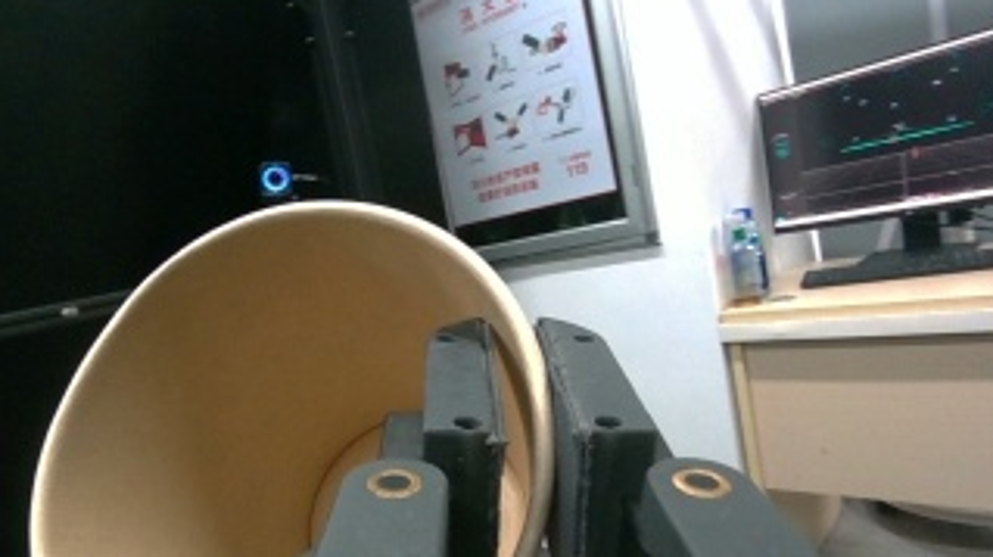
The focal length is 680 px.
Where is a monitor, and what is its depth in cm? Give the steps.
Pixel: (938, 132)
Opposite edges: (908, 55), (954, 216)
Apparent size = √((954 − 908)² + (216 − 55)²) = 167 px
Physical size ≈ 36.4 cm
Distance = focal length × physical size / apparent size = 680 × 36.4 / 167 = 148.2 cm
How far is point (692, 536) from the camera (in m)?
0.061
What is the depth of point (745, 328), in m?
1.414
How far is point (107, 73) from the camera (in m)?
1.303
